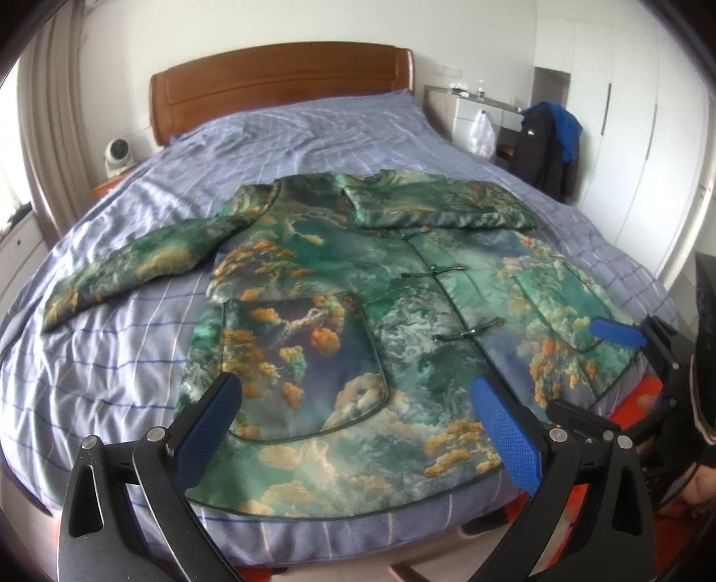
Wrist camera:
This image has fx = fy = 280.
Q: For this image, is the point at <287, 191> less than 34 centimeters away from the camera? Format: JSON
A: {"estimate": false}
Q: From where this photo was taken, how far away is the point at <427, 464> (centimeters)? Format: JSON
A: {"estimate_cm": 16.4}
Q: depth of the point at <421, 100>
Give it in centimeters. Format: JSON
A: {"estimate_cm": 164.5}
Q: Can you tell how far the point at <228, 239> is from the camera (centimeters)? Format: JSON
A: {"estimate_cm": 35.8}
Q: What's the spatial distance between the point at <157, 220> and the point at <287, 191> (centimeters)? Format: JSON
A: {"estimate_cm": 30.2}
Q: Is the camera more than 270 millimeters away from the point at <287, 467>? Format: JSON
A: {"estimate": false}
